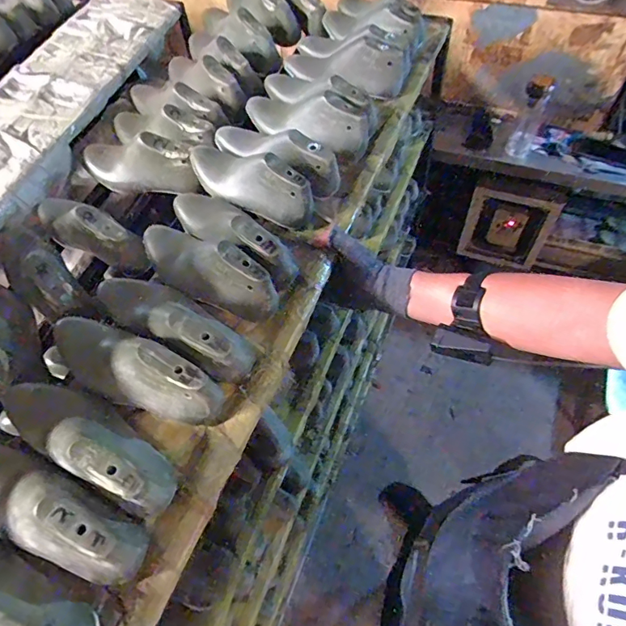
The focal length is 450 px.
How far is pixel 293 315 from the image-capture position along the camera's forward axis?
0.57 meters

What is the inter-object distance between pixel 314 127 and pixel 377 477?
3.501 ft

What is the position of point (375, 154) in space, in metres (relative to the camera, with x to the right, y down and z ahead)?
(0.101, -0.257, 0.735)

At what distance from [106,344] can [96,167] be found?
42.5 cm

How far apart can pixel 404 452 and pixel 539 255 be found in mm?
836

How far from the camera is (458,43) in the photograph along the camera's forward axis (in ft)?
3.93

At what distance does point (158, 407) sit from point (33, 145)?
601mm

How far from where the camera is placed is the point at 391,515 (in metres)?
1.37

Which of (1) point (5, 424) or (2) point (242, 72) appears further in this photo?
(2) point (242, 72)

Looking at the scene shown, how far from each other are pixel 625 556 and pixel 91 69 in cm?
111.9

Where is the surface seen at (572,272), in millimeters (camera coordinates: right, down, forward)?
(963, -152, 1691)

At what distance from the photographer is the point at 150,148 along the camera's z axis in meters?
0.75

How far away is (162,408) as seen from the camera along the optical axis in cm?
49.3

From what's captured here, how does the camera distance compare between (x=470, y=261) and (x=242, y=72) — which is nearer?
(x=242, y=72)

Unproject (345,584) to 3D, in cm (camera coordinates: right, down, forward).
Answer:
(9.2, 76.2, 127.7)

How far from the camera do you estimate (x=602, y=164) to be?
1175 millimetres

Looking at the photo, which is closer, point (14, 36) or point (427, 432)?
point (14, 36)

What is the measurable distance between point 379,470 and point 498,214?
2.860 feet

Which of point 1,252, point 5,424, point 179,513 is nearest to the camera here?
point 179,513

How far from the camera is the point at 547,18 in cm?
106.6

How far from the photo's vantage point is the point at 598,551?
0.26m

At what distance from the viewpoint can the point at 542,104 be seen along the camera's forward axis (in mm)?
1183

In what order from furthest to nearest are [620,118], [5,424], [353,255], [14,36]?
[620,118], [14,36], [353,255], [5,424]
